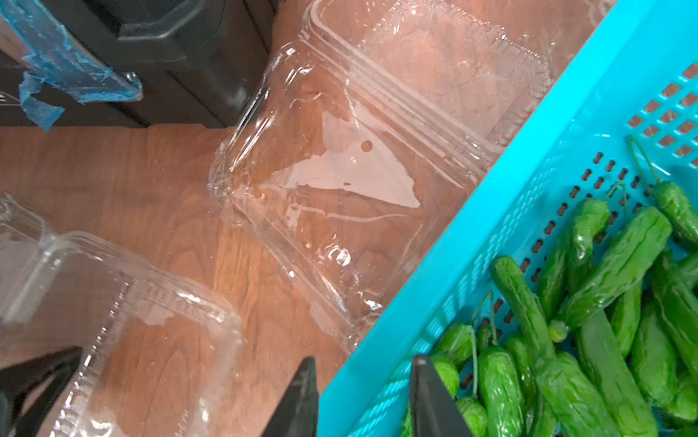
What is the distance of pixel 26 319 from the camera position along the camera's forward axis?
0.826 feet

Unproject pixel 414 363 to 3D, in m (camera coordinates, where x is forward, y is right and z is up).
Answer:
(0.092, 0.018, -0.037)

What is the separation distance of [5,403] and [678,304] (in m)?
0.33

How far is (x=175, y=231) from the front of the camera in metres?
0.25

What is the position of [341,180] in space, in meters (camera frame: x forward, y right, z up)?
(0.244, -0.005, 0.027)

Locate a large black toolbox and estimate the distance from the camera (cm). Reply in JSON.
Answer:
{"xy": [90, 1], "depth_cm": 14.6}

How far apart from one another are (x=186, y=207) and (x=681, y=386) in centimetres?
31.6

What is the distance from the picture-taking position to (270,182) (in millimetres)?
251

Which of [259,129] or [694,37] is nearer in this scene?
[694,37]

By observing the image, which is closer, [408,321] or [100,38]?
[408,321]

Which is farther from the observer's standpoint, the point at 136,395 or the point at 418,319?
the point at 136,395

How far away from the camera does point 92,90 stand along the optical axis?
0.651ft

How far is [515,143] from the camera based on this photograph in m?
0.12

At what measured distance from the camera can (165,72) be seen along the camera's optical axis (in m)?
0.19

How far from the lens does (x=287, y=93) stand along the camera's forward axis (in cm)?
26.7

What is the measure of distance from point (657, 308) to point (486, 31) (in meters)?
0.22

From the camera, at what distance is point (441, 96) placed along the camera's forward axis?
9.77 inches

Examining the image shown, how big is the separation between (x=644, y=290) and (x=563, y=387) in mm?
94
